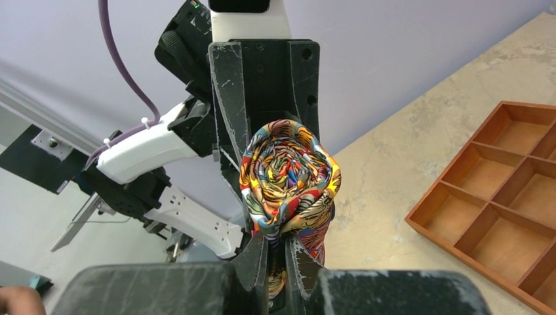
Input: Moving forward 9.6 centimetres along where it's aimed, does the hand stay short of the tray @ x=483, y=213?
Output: Yes.
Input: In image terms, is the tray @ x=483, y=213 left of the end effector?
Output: No.
